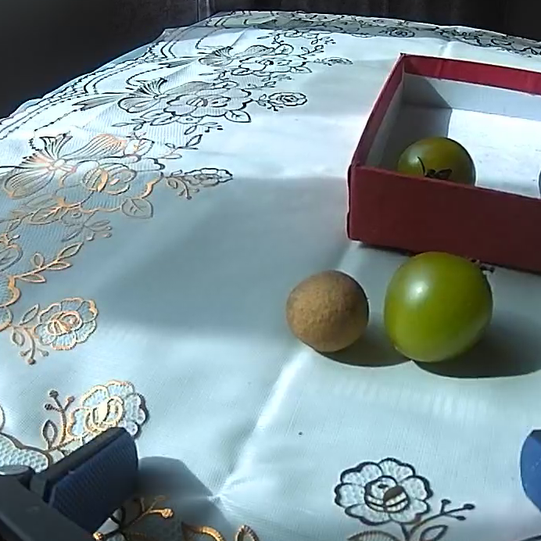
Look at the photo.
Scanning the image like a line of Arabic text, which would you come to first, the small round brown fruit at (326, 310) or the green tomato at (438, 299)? The green tomato
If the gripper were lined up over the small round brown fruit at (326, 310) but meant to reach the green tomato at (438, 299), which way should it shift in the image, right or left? Right
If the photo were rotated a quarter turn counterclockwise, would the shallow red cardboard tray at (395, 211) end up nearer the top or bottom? Top
